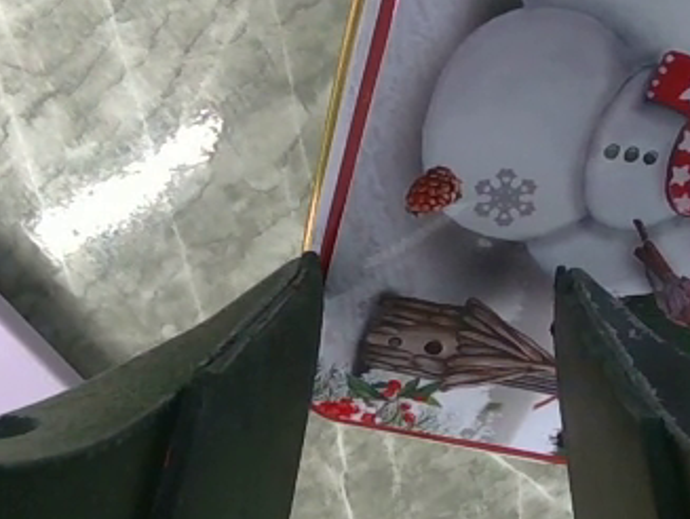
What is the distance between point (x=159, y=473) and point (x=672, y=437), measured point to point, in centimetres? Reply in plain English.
Going straight from point (x=159, y=473) to point (x=672, y=437) covers 4.6 cm.
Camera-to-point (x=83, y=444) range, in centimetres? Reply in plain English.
From the viewpoint of this photo, point (x=83, y=444) is 7.2 cm away.
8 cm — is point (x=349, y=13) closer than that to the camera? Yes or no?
no
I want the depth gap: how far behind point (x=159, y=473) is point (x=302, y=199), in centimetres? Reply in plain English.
Along the viewing axis, point (x=302, y=199) lies beyond point (x=159, y=473) by 13.0 cm.
